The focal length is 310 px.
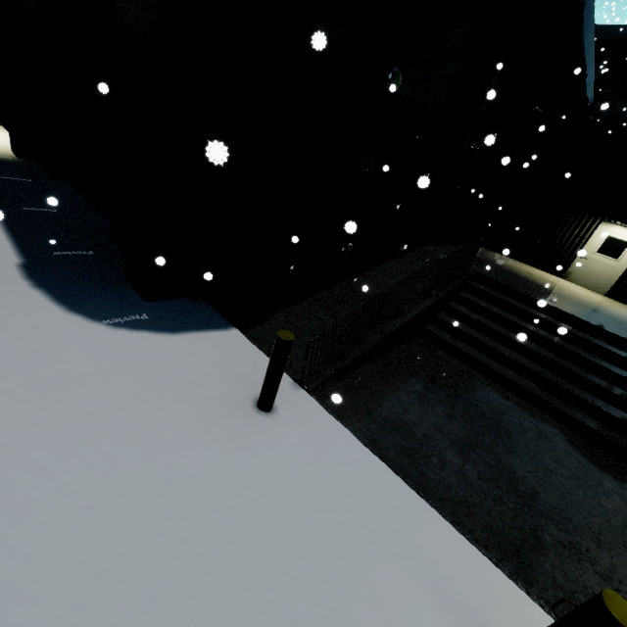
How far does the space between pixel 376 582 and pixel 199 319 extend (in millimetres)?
4330

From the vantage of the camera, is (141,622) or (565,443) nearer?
(141,622)

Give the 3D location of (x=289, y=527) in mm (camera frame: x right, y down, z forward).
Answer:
(-226, 2014, 2949)

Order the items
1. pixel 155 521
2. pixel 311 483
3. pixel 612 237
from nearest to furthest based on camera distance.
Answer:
pixel 155 521
pixel 311 483
pixel 612 237

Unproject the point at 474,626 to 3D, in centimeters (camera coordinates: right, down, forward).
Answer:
(139, 270, 270)

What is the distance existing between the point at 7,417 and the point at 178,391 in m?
1.57

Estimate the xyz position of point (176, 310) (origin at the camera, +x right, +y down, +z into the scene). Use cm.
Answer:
(-240, -6, 551)

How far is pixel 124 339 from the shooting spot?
177 inches

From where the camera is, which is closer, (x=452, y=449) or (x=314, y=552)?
(x=314, y=552)

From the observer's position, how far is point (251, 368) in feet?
15.5

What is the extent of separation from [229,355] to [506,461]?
14.7ft

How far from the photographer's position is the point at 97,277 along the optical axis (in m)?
5.66

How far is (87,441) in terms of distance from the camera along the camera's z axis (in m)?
3.10

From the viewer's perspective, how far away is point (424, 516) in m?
3.44

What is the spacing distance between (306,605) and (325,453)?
4.84 feet

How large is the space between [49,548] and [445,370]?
6349 mm

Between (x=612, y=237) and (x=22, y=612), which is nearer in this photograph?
(x=22, y=612)

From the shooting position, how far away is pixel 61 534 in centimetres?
243

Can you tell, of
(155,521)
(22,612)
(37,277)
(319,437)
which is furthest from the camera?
(37,277)

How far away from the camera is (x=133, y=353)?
4.30 metres

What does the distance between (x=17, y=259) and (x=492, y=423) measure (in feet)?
28.6

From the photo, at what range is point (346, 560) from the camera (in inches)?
112

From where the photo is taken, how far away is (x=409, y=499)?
11.8 feet
